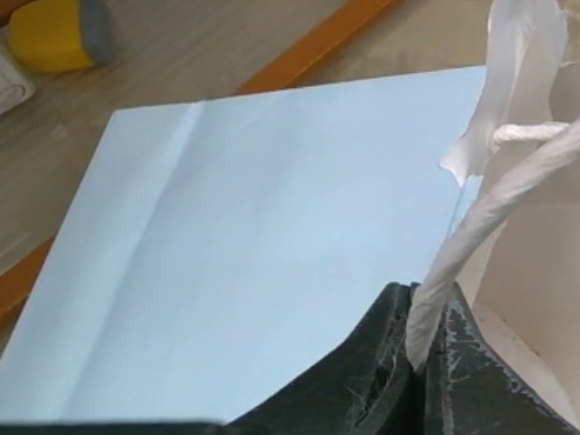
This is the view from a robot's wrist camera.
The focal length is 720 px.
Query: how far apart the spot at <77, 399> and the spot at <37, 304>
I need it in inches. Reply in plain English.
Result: That's roughly 2.7 inches.
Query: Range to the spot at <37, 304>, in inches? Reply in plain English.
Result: Around 15.0 inches.
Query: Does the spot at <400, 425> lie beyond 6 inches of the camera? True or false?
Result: false
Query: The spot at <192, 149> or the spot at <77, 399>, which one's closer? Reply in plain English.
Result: Should be the spot at <77, 399>.
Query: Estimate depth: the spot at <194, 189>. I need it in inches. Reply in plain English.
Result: Approximately 14.7 inches.
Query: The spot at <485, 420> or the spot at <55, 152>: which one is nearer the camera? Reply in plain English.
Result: the spot at <485, 420>
